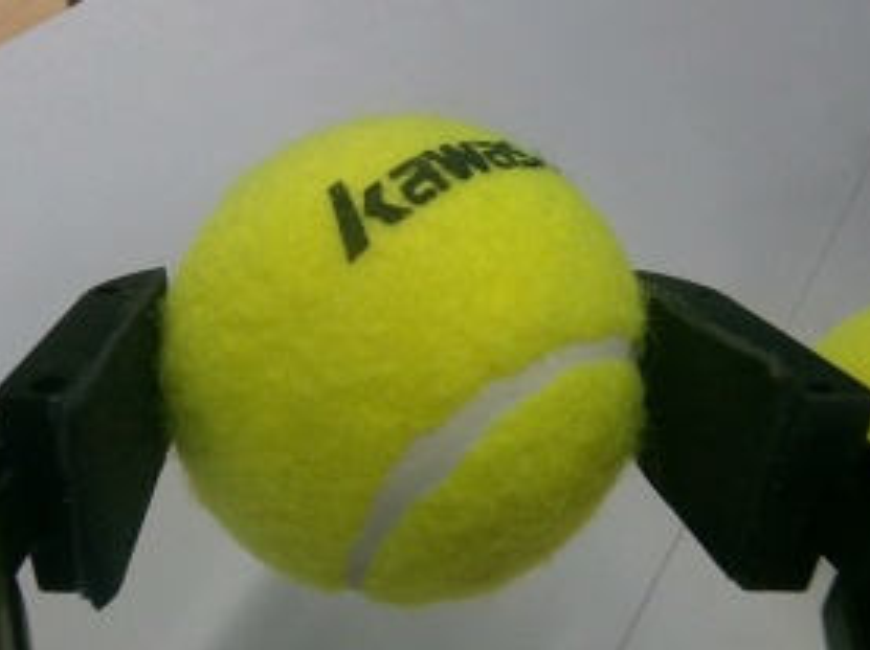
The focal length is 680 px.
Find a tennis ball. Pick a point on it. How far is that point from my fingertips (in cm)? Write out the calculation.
Where the fingertips would meet: at (381, 347), depth ≈ 10.8 cm
Tennis ball: at (400, 356), depth ≈ 6.1 cm
Ahead = object depth - fingertip depth = 6.1 - 10.8 = -4.7 cm
Right of the fingertips ≈ 0.0 cm
Down from the fingertips ≈ 0.3 cm
Straight-line distance = √(ahead² + right² + down²) = √((-4.7)² + 0.0² + 0.3²) = 4.7 cm
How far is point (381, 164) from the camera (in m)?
0.067
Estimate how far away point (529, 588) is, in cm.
18.0
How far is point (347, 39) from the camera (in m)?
0.288
